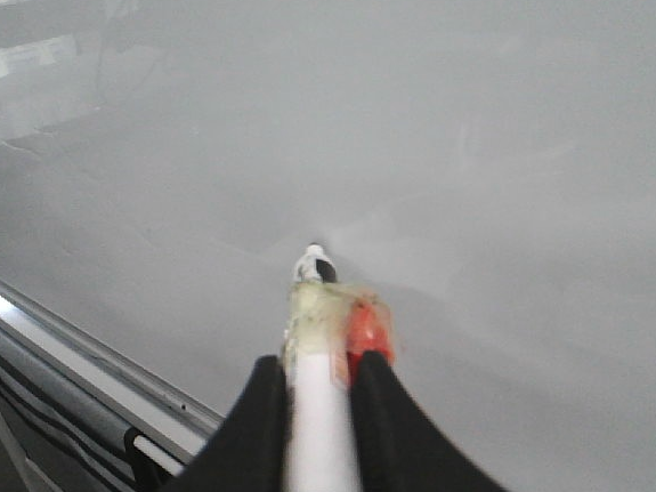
The surface at (42, 184) and the surface at (606, 252): which is further from the camera? Answer in a sentence. Answer: Of the surface at (42, 184) and the surface at (606, 252), the more remote from the camera is the surface at (42, 184).
depth from camera for the surface at (510, 416)
Round it. Answer in a sentence. Answer: Looking through the camera, the surface at (510, 416) is about 19 cm away.
Need depth of the surface at (641, 39) from the camera. Round it. Answer in a sentence. Answer: Seen from the camera, the surface at (641, 39) lies at a depth of 12 cm.
i need the depth for the surface at (245, 217)
Round it. Answer in a sentence. Answer: The surface at (245, 217) appears at a camera distance of 23 cm.
How far back from the lens is the surface at (258, 201)? Round it. Answer in a sentence. Answer: The distance from the camera to the surface at (258, 201) is 22 cm.
